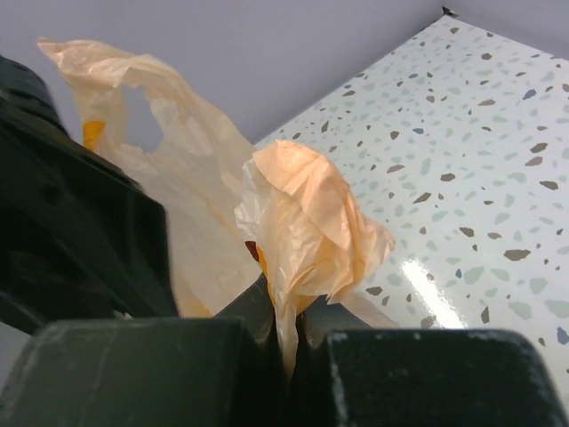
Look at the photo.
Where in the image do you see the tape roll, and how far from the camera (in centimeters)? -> I don't see a tape roll.
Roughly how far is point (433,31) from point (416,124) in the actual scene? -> approximately 25.3 centimetres
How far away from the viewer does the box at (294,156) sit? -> I can't tell, because I don't see any box.
